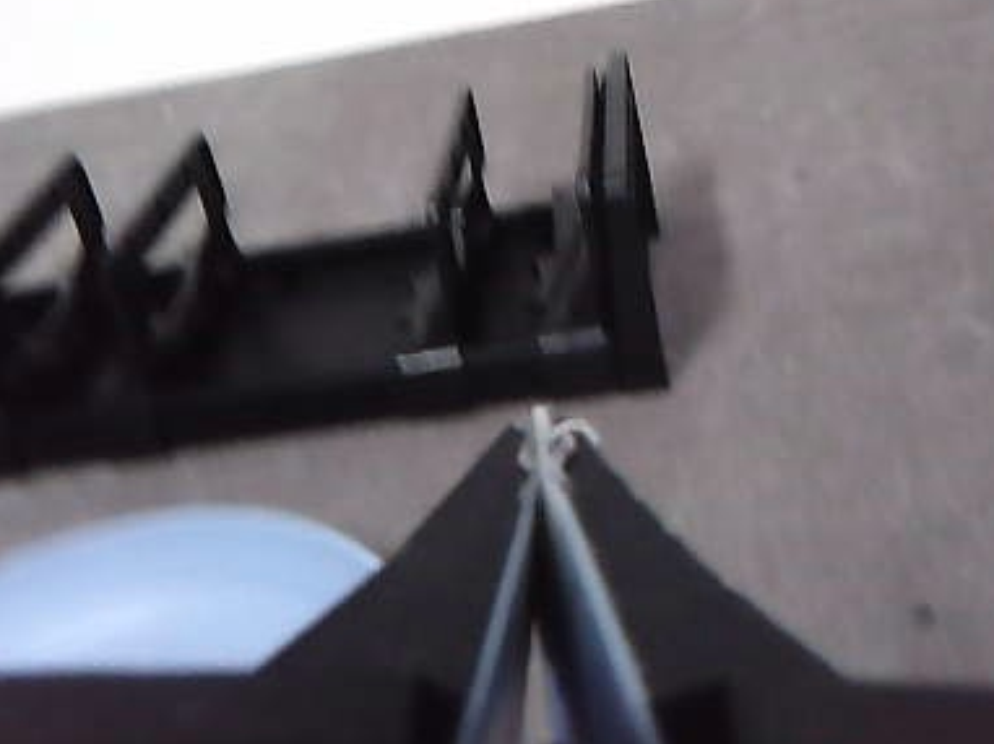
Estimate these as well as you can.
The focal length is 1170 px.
Relative to the gripper's current aim, how far over and up or down is the blue plate at pixel x=89, y=646 (centimetres)? No need to be exact. Number only. Count right and down as positive.

[-13, 16]

fingertips to the blue plate at pixel x=89, y=646, forward component along the gripper's axis only (centimetres)? No need to be exact. Number only.

15

